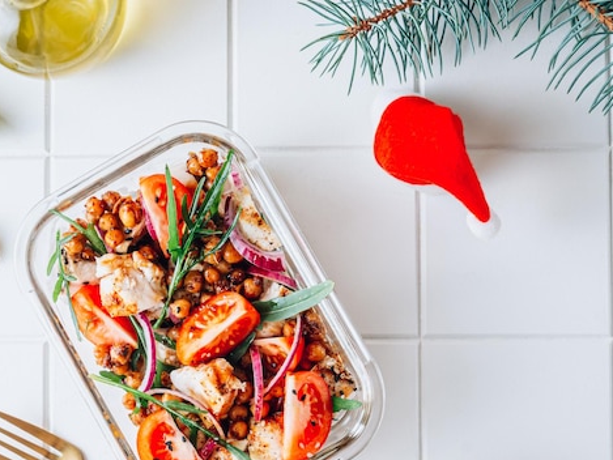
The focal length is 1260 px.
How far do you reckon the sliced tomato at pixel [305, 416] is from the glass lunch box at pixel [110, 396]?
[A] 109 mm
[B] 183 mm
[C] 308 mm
A
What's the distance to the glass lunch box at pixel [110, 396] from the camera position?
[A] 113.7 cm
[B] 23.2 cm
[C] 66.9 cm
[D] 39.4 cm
C
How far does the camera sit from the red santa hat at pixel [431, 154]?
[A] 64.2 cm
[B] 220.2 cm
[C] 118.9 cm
A
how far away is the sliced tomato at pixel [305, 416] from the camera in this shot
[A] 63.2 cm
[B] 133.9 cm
A
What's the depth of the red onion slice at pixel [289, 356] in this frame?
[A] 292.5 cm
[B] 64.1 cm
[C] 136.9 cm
B
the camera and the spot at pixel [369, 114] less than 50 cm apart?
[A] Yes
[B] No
B
